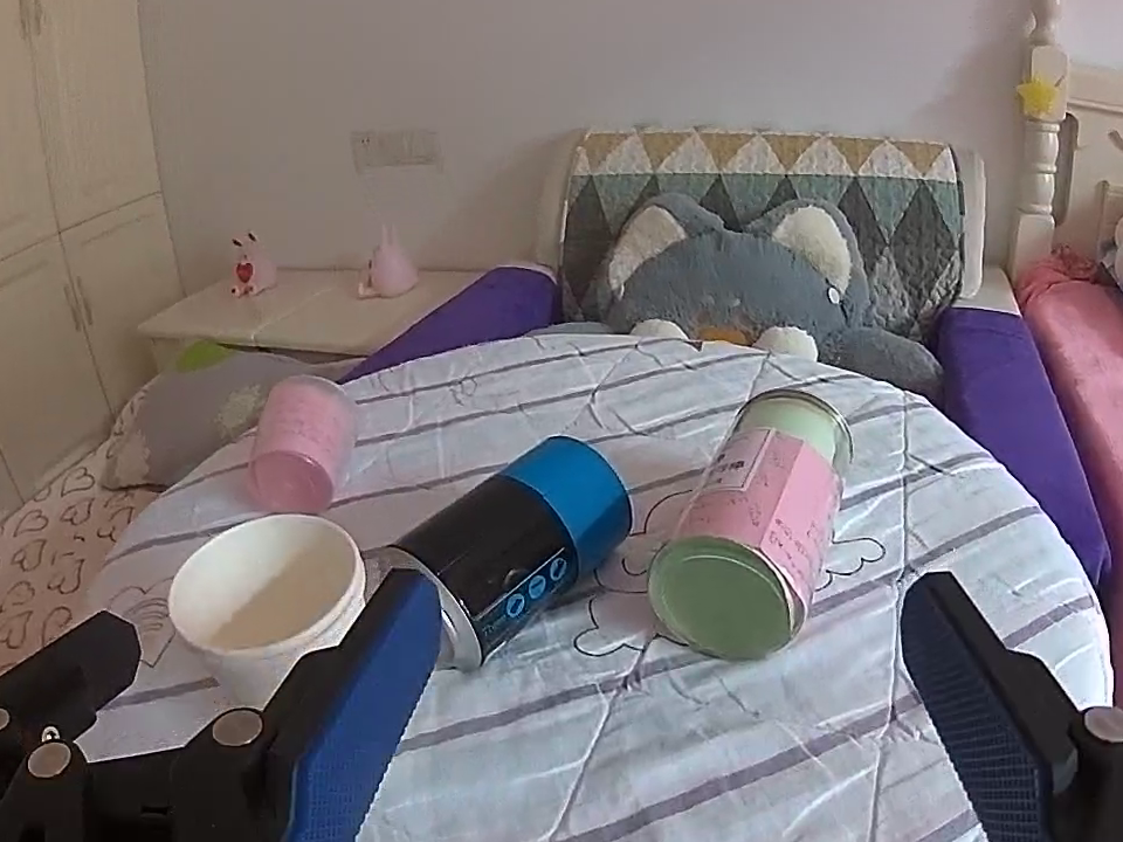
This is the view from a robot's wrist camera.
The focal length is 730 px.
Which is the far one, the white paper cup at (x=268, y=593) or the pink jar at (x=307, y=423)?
The pink jar is the more distant one.
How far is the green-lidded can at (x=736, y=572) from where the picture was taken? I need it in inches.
About 10.7in.
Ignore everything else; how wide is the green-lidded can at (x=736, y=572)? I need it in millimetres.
Around 60mm across.
